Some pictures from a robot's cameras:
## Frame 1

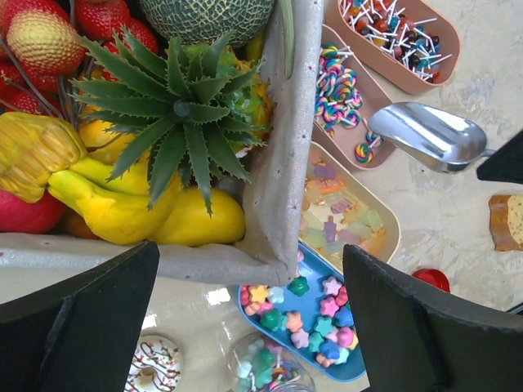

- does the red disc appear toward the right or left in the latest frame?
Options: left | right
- right
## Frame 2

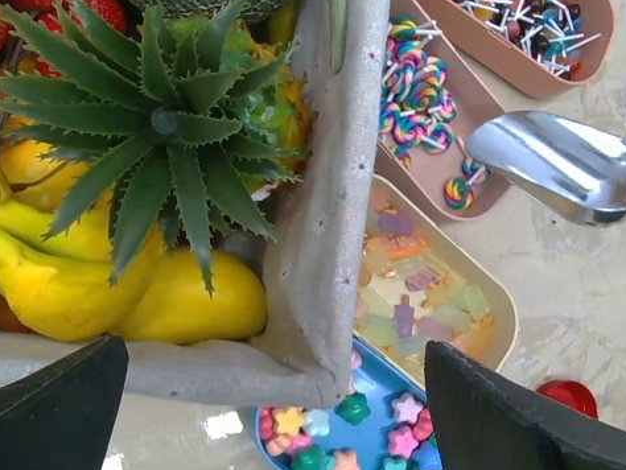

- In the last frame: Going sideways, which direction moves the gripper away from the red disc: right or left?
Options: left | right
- left
